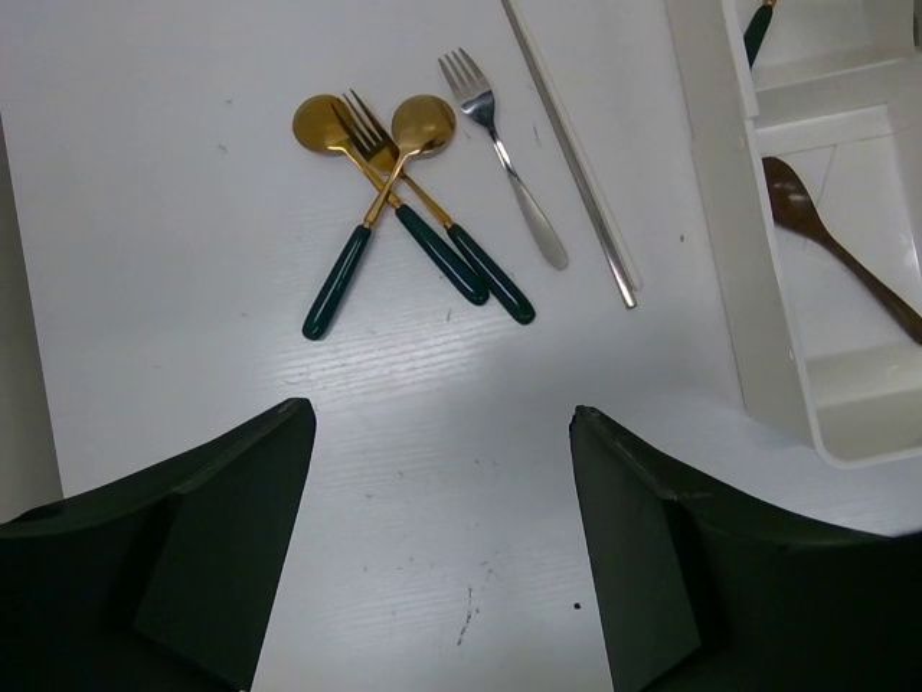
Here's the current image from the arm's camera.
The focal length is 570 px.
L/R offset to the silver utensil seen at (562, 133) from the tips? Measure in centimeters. Maybe 7.1 cm to the right.
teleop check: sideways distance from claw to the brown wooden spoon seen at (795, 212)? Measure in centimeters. 21.5 cm to the right or so.
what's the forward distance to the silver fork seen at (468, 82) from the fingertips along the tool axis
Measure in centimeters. 29.4 cm along the approach axis.
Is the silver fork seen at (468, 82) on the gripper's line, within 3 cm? no
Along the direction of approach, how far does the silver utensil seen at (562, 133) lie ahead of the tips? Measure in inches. About 10.5 in along the axis.
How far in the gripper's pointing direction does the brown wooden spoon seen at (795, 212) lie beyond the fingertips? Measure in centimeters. 21.2 cm in the pointing direction.
